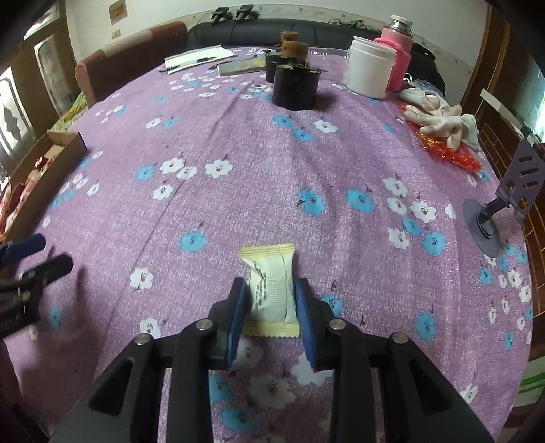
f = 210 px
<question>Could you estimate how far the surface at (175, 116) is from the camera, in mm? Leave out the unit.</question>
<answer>234</answer>
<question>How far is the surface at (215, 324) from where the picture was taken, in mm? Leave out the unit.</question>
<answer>76</answer>
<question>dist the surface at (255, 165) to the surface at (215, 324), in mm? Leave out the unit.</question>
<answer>144</answer>
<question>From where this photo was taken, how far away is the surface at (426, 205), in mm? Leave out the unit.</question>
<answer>160</answer>
